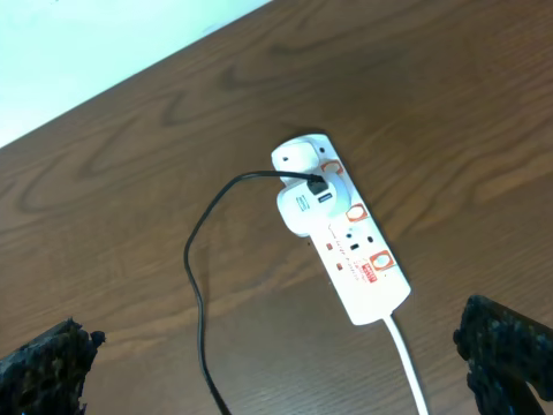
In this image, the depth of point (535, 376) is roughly 71 mm.
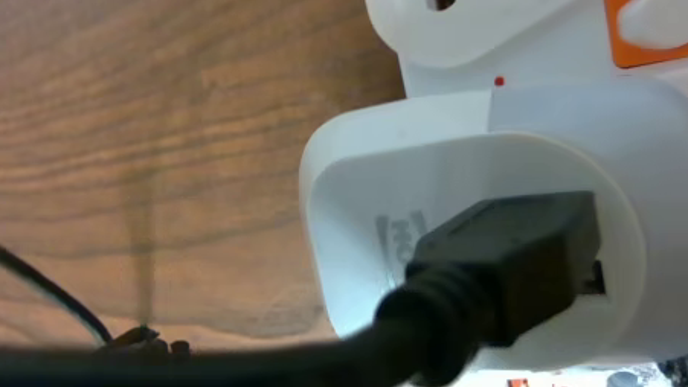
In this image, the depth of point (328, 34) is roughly 142 mm.
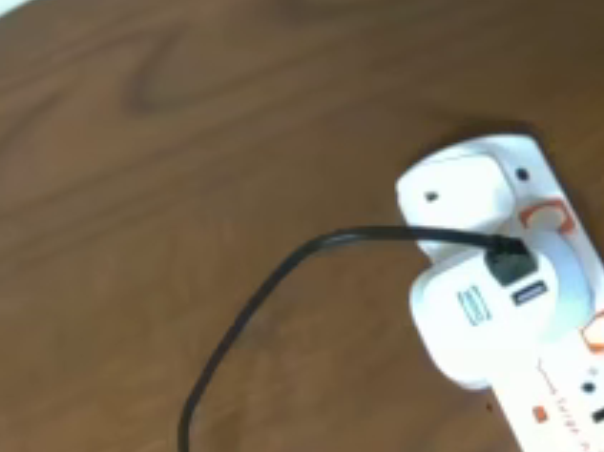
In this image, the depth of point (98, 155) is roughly 511 mm.
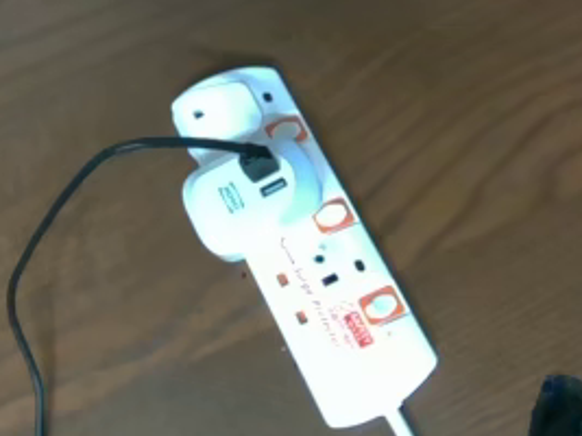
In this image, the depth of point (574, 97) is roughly 436 mm.
